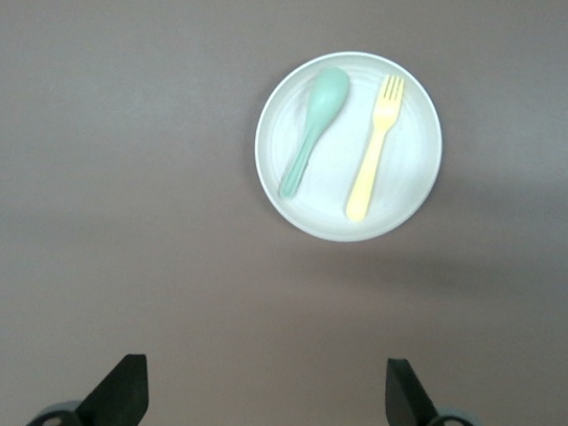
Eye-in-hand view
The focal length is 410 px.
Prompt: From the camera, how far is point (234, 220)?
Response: Approximately 0.484 meters.

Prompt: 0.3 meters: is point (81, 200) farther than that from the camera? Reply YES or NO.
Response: YES.

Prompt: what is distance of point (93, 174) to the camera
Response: Approximately 0.488 meters.

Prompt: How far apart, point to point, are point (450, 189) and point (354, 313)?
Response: Approximately 0.185 meters.

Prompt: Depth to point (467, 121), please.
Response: Approximately 0.445 meters.

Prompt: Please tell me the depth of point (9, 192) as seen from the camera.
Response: Approximately 0.499 meters.

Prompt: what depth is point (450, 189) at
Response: Approximately 0.459 meters.

